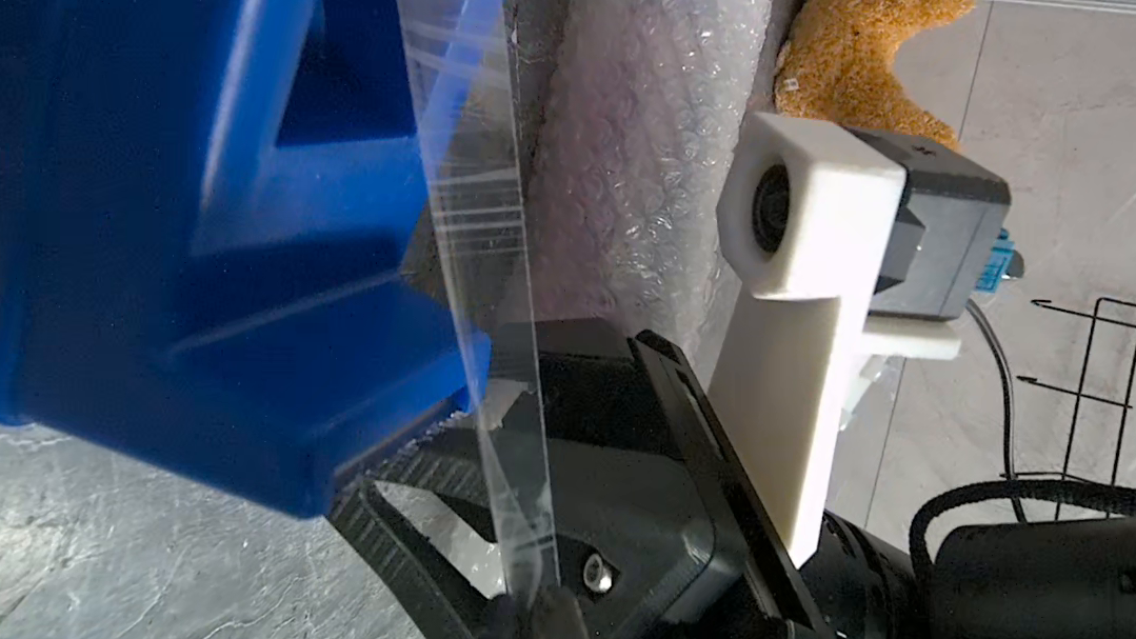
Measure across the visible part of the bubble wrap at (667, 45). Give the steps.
Physical size ≈ 7.1 cm
Opposite edges: (567, 28), (758, 61)
Size in pixels = √((758 − 567)² + (61 − 28)²) = 194 px
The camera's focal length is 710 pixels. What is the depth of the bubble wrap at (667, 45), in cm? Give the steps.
Distance from the camera = focal length × physical size ÷ size in pixels = 710 × 7.1 ÷ 194 = 26.0 cm
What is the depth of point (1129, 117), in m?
0.818
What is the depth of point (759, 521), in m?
0.157
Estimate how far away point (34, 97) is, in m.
0.088
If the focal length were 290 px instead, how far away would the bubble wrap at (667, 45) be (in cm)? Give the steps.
Distance from the camera = focal length × physical size ÷ size in pixels = 290 × 7.1 ÷ 194 = 10.6 cm
